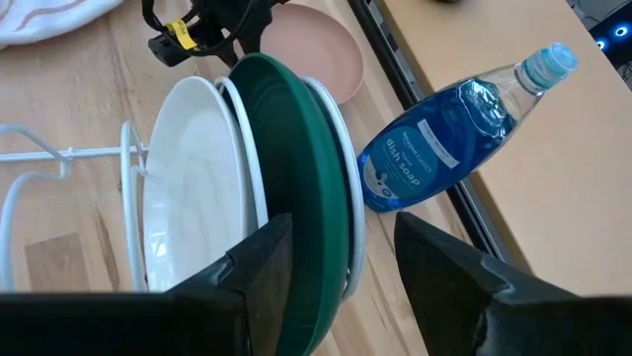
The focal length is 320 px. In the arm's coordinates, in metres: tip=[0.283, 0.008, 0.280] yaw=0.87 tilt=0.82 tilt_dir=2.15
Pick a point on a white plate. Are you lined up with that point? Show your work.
White plate: at (334, 117)
Going straight down, the gripper lands at: (252, 292)
Error right in the image ≈ 0.016 m
Error up in the image ≈ 0.084 m
Image right, in the arm's axes = (cos(yaw), sin(yaw)) = (cos(0.87), sin(0.87)) = (0.645, 0.764)
Image up, in the arm's axes = (-sin(yaw), cos(yaw)) = (-0.764, 0.645)
Move = error right × image right + error up × image up = 0.016 × (0.645, 0.764) + 0.084 × (-0.764, 0.645) = (-0.054, 0.066) m
New position = tip + move = (0.283, 0.008) + (-0.054, 0.066) = (0.229, 0.074) m
Distance to move = √((-0.054)² + 0.066²) = 0.085 m
Lined up (within 0.02 m)? 0.085 ≥ 0.02, so no
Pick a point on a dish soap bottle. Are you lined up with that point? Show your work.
Dish soap bottle: at (452, 130)
Going straight down, the gripper lands at: (252, 292)
Error right in the image ≈ 0.159 m
Error up in the image ≈ 0.138 m
Image right, in the arm's axes = (cos(yaw), sin(yaw)) = (cos(0.87), sin(0.87)) = (0.645, 0.764)
Image up, in the arm's axes = (-sin(yaw), cos(yaw)) = (-0.764, 0.645)
Move = error right × image right + error up × image up = 0.159 × (0.645, 0.764) + 0.138 × (-0.764, 0.645) = (-0.003, 0.210) m
New position = tip + move = (0.283, 0.008) + (-0.003, 0.210) = (0.280, 0.218) m
Distance to move = √((-0.003)² + 0.210²) = 0.210 m
Lined up (within 0.02 m)? 0.210 ≥ 0.02, so no
